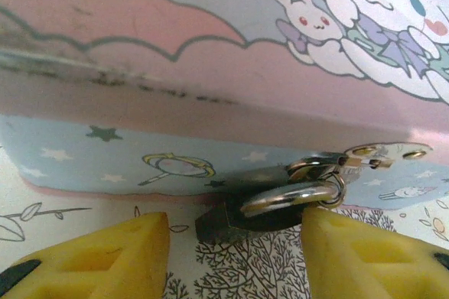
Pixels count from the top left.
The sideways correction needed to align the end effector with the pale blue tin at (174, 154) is 1.4 cm left.
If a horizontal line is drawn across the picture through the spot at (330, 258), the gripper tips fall above it.
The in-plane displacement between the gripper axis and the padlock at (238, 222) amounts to 0.1 cm right and 0.7 cm up.
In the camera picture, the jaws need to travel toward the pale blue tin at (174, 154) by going up.
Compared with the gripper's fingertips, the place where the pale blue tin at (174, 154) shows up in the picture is higher.
